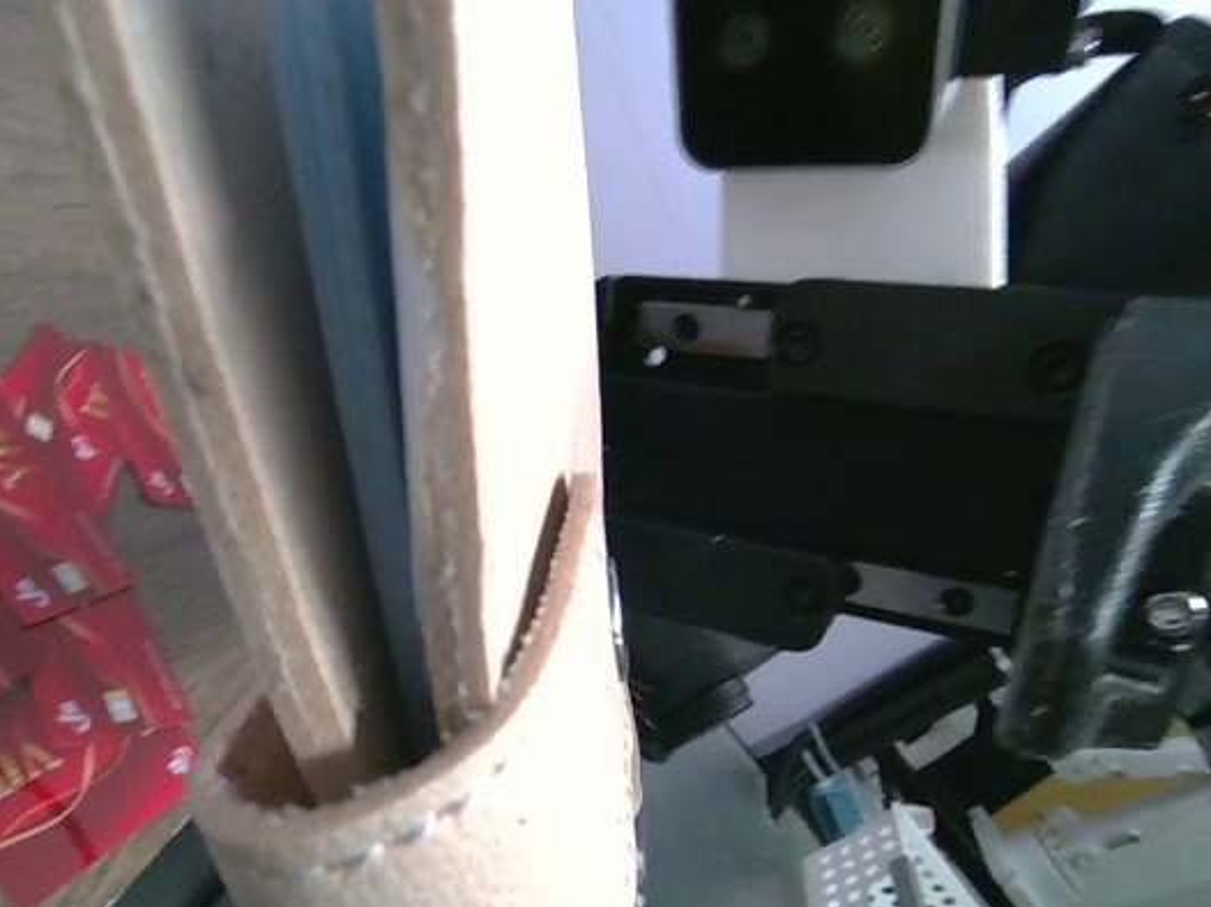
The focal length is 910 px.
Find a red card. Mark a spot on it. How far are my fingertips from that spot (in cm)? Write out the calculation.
Where the fingertips would meet: at (491, 888), depth ~ 9.5 cm
Red card: at (40, 811), depth ~ 25.1 cm
Ahead = object depth - fingertip depth = 25.1 - 9.5 = 15.6 cm
Right of the fingertips ~ -12.5 cm
Down from the fingertips ~ 3.6 cm
Distance = sqrt(ahead**2 + right**2 + down**2) = sqrt(15.6**2 + (-12.5)**2 + 3.6**2) = 20.3 cm
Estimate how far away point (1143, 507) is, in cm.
9.4
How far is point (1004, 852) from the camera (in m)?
1.21
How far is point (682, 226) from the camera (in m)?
0.64
